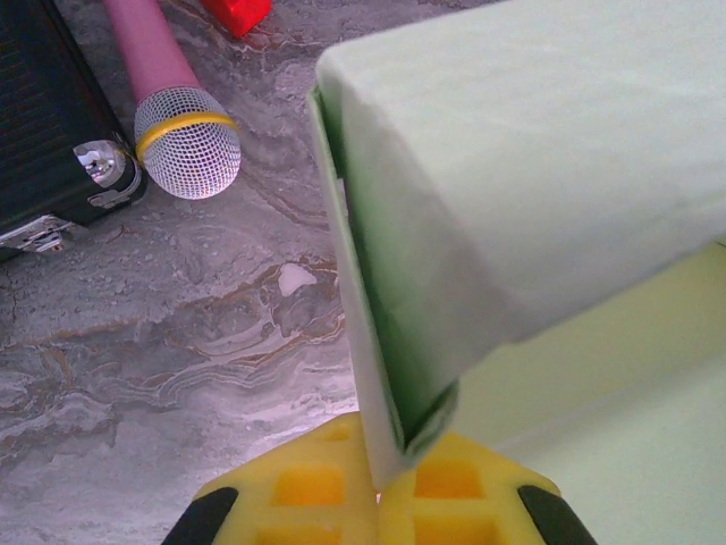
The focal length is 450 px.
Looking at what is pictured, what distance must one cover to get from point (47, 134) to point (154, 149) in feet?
0.139

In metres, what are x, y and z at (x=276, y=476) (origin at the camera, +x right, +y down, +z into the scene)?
(-0.014, 0.031, 0.067)

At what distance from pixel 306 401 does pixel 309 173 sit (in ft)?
0.446

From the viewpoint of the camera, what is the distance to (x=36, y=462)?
0.775ft

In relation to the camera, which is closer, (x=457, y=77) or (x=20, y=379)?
(x=457, y=77)

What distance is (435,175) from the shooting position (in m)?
0.065

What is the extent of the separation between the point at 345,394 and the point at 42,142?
19.4 cm

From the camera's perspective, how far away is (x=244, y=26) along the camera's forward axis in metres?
0.259

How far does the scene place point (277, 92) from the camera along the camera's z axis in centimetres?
26.9

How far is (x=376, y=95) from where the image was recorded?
0.074 m

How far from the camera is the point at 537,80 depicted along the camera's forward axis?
7.6 centimetres

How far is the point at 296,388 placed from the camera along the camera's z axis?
261 millimetres

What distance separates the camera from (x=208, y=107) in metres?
0.219

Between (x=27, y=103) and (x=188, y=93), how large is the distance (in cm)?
6.6

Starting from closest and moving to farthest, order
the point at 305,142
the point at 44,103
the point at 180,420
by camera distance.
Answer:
the point at 44,103 → the point at 180,420 → the point at 305,142

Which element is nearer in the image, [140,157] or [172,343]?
[140,157]

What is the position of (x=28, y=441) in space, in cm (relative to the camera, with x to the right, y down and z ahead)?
(-18.2, 9.0, 23.6)

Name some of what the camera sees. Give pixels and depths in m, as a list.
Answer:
- pink mic (183,136): 0.210 m
